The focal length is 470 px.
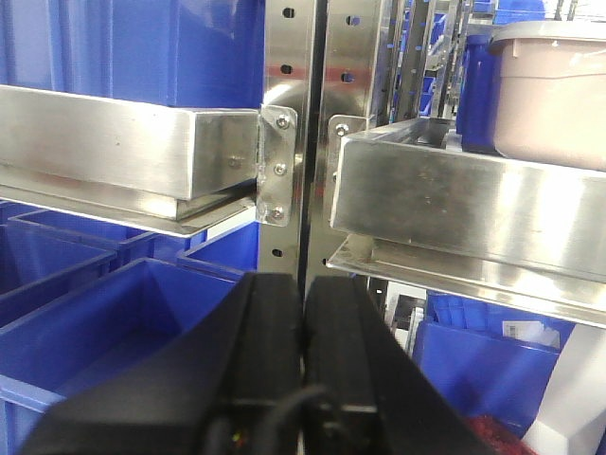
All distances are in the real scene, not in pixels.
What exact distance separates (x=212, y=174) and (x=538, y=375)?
31.35 inches

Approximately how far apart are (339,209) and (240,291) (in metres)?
0.233

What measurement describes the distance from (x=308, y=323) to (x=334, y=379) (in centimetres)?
1.9

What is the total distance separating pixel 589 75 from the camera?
0.398 m

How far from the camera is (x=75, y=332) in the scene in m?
0.826

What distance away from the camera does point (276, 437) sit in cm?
7.0

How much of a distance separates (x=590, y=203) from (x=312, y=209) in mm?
243

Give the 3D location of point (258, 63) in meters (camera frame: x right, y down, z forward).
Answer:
(-0.045, -0.205, 0.673)

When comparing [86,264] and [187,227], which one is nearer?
[187,227]

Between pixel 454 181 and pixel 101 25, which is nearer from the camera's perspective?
pixel 454 181

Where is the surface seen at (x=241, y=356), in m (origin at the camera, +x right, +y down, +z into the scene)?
(-0.008, 0.025, 0.079)

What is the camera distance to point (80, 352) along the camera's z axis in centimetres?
83.8

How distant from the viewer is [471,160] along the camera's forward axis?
303mm

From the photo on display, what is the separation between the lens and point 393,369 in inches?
3.05

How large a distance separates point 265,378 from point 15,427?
2.317 feet

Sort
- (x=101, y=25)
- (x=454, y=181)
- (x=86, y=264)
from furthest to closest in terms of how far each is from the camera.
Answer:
1. (x=86, y=264)
2. (x=101, y=25)
3. (x=454, y=181)

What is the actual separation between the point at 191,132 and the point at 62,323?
0.614 metres

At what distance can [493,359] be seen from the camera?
2.960 ft

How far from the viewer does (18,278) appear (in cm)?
104.2

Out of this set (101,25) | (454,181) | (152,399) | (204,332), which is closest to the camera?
(152,399)

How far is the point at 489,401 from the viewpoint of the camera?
35.99 inches

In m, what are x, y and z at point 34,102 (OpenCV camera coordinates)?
(-0.201, -0.082, 0.375)
